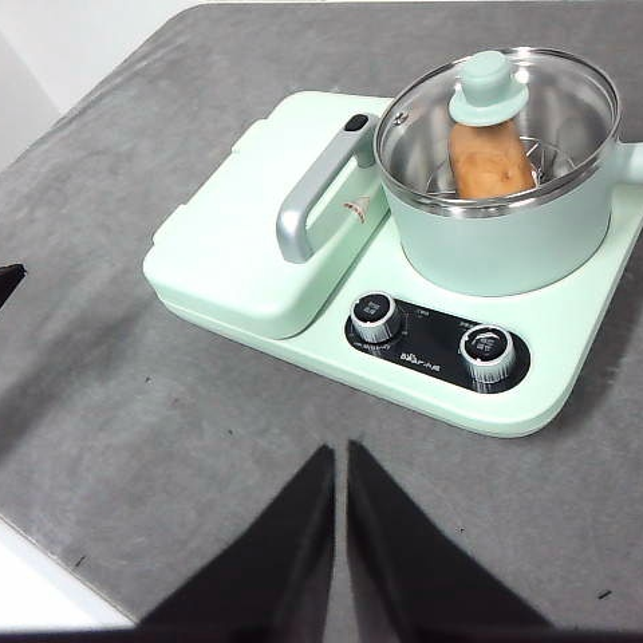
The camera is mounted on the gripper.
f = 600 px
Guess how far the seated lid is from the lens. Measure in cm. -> 37cm
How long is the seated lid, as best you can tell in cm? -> 15cm
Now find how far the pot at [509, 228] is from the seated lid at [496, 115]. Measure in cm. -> 7cm
